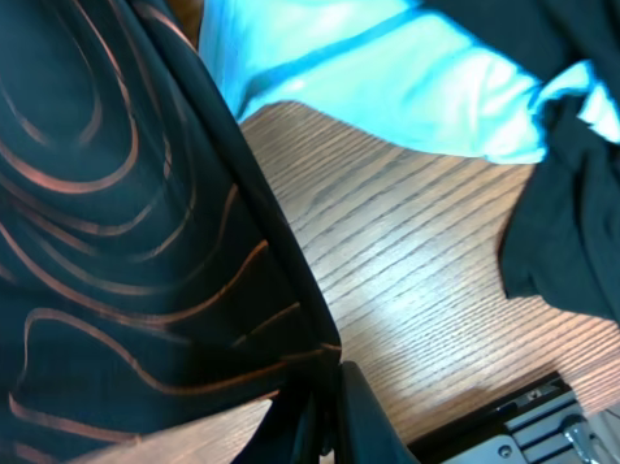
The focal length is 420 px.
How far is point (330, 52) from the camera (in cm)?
21.0
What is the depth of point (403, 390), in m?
0.295
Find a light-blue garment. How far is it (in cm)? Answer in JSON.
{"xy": [364, 56], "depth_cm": 21.1}
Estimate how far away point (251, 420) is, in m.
0.294
